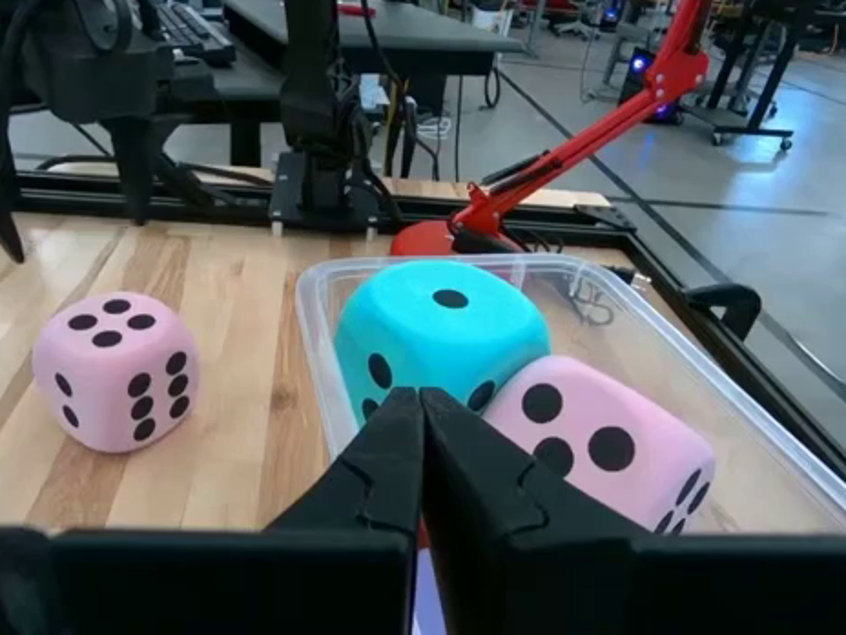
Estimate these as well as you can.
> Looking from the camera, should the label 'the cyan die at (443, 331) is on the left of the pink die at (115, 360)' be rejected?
yes
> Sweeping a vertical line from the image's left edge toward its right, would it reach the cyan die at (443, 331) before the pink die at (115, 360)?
no
